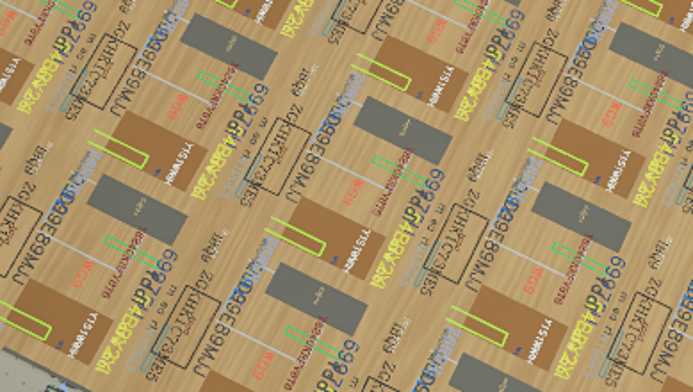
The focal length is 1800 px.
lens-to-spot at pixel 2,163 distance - 1.4 m
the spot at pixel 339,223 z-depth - 1.4 m
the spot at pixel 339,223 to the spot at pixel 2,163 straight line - 0.3 m
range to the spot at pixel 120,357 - 1.4 m
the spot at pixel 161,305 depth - 1.4 m
